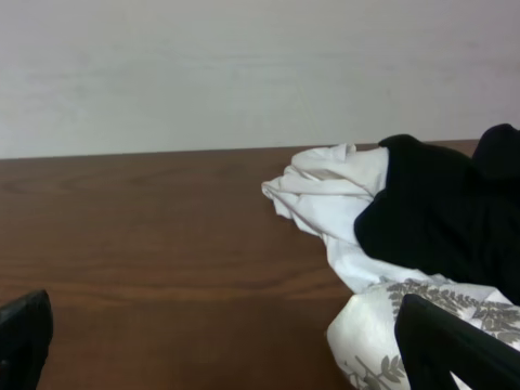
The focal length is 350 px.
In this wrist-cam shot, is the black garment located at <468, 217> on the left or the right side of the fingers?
Right.
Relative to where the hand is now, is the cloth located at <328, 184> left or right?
Right, as far as I can tell.
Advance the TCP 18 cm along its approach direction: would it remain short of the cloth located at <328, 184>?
yes
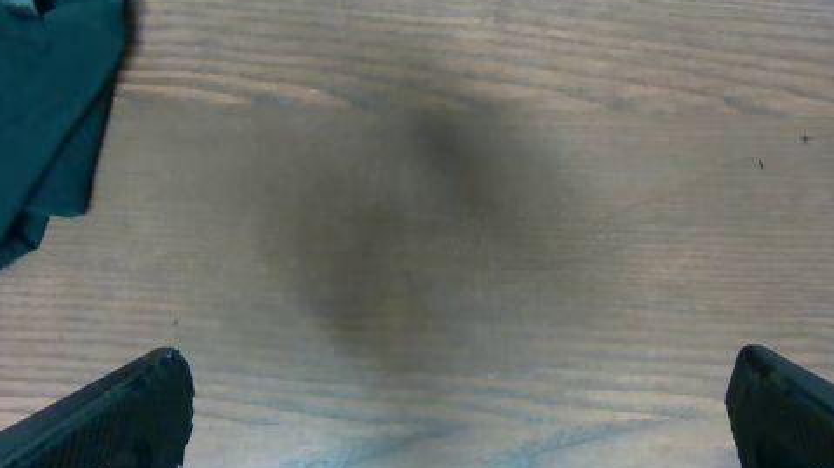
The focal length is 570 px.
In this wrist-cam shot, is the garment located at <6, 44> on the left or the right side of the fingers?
Left.
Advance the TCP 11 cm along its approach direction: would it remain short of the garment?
yes
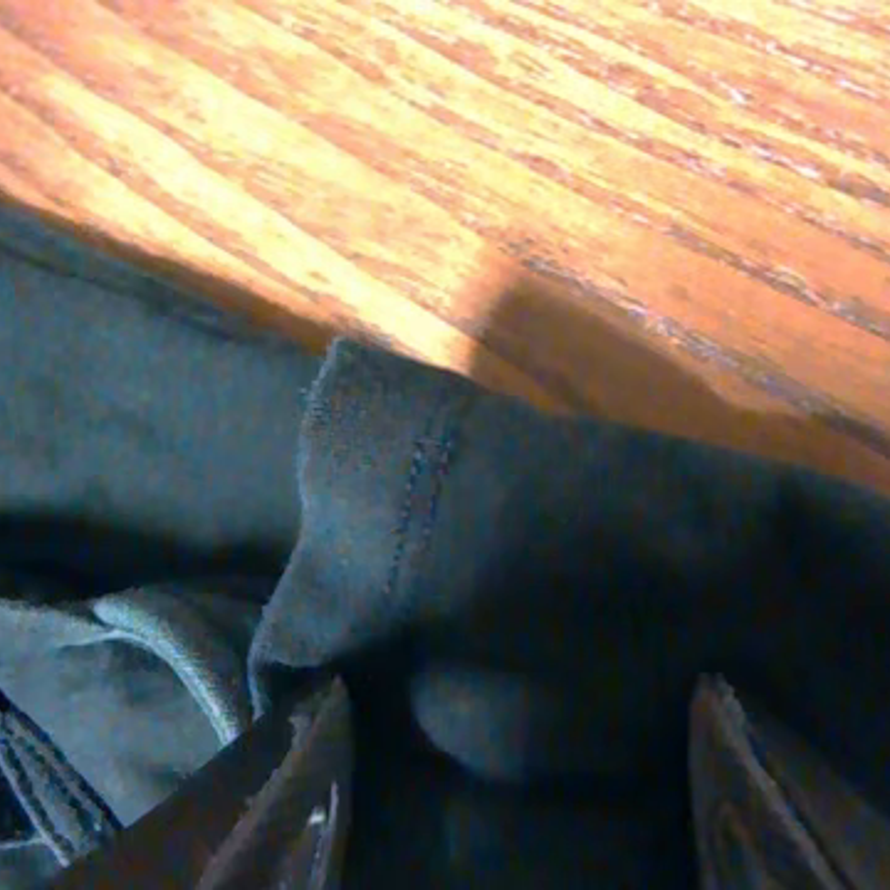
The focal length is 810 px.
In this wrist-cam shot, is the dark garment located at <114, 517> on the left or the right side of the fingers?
Left.
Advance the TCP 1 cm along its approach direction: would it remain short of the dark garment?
yes
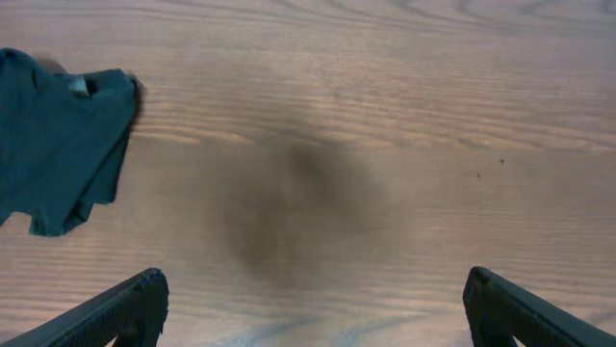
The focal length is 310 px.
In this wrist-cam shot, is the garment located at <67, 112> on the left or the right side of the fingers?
Left.
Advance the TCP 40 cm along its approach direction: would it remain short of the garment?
no
